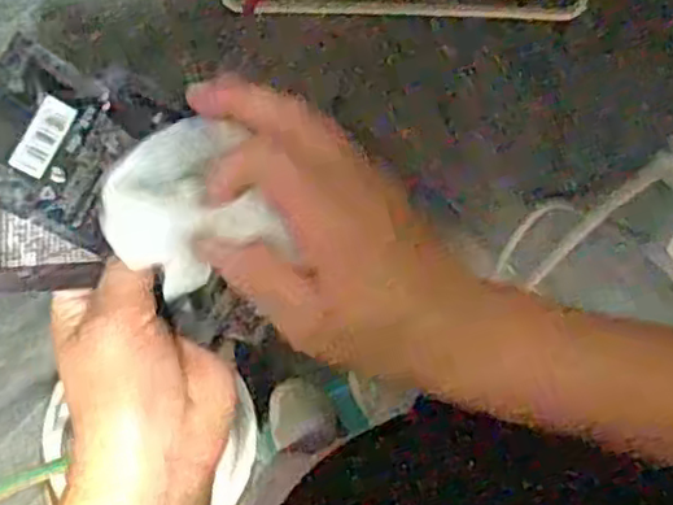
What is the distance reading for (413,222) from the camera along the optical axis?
0.561m

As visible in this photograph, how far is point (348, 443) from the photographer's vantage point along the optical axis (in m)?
0.362

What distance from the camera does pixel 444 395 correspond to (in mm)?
364

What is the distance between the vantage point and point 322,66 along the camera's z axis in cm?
55.6

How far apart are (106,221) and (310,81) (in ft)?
0.838

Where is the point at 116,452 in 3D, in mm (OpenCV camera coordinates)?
(-86, 77, 331)

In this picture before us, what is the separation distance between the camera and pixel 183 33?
529 millimetres

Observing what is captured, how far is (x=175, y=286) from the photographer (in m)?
0.343

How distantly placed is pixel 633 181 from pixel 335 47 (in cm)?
23.9

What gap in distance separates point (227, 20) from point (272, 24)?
31mm

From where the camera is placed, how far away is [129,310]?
337 millimetres

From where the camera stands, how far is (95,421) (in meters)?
0.330

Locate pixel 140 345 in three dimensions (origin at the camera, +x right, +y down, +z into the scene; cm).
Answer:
(-7.9, 3.7, 33.4)

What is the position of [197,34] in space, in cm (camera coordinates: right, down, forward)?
(-9.2, -14.4, 53.2)

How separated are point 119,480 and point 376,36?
0.348 m

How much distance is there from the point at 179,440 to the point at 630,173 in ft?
1.325

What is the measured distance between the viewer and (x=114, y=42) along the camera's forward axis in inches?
20.45

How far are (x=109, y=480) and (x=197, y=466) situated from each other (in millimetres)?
35
